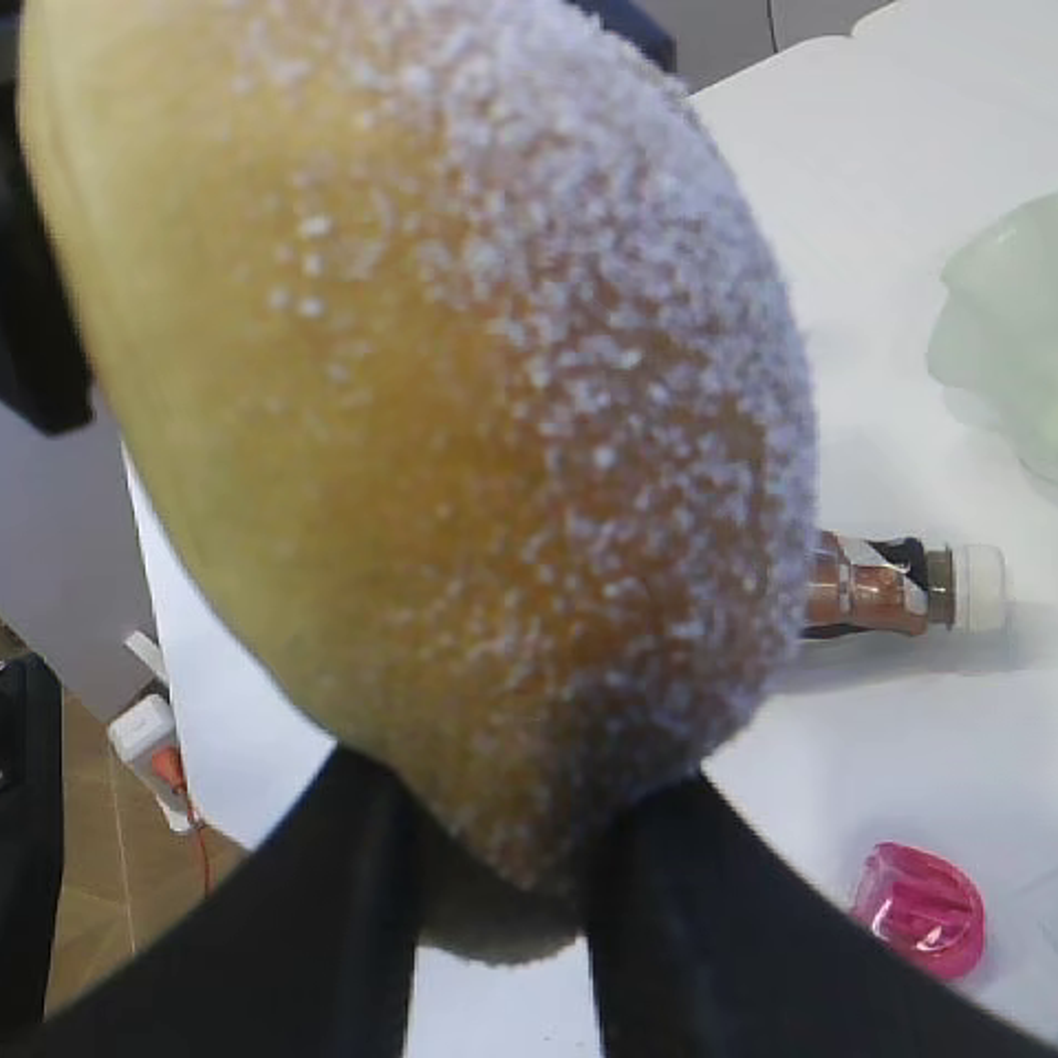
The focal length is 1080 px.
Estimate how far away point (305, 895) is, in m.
0.077
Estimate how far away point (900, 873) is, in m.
0.358
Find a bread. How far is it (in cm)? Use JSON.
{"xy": [433, 309], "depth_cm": 7.6}
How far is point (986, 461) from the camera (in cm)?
50.3
